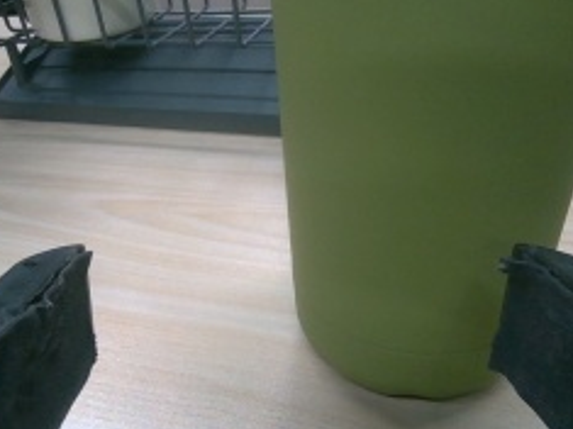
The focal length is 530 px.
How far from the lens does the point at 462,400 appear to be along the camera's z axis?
0.152 m

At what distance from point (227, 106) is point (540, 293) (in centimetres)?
23.1

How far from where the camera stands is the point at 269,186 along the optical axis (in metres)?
0.252

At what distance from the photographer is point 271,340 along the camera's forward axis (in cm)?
17.4

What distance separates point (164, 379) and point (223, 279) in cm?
4.8

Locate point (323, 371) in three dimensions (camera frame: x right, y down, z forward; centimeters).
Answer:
(1.1, 4.8, 16.2)

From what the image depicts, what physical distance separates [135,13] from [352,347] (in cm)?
24.8

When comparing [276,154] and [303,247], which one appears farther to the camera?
[276,154]

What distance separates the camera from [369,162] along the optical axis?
11.4cm

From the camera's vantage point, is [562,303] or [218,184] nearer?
[562,303]

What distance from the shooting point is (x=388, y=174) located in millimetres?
114

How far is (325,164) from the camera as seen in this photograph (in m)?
0.121

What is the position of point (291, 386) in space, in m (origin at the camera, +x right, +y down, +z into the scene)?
(0.001, 0.052, 0.158)

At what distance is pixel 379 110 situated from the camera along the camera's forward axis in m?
0.107

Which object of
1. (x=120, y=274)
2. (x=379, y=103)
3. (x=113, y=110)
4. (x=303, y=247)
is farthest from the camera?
(x=113, y=110)

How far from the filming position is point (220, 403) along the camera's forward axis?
0.505 feet

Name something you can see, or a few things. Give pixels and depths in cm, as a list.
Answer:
- bottle [449, 152]: 10.8 cm
- basket [130, 74]: 32.9 cm

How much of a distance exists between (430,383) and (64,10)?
0.902 ft
